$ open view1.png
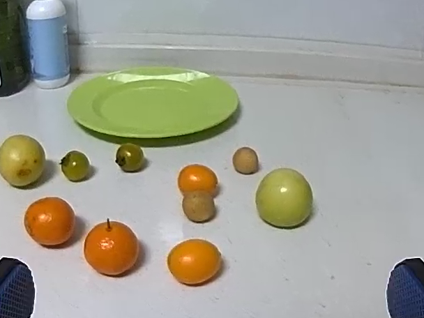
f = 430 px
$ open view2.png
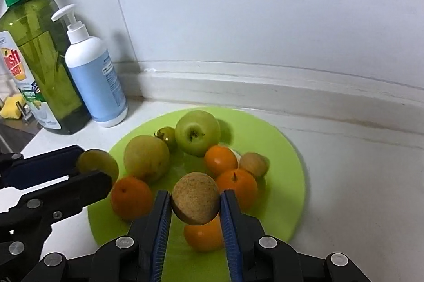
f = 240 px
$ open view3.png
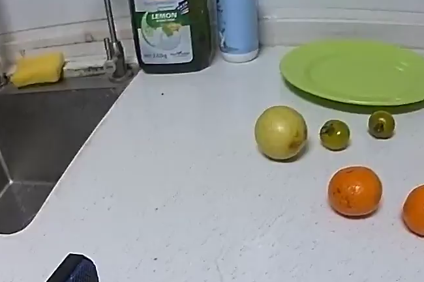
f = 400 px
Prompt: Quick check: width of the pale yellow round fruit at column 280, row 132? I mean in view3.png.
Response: 48 mm

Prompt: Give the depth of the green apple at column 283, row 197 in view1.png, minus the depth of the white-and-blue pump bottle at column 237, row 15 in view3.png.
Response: -210 mm

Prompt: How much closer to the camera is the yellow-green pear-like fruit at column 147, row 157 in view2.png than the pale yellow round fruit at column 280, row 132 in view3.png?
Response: 125 mm

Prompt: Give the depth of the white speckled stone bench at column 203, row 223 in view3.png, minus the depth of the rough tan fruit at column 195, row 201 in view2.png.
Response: 200 mm

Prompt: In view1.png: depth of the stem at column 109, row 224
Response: 301 mm

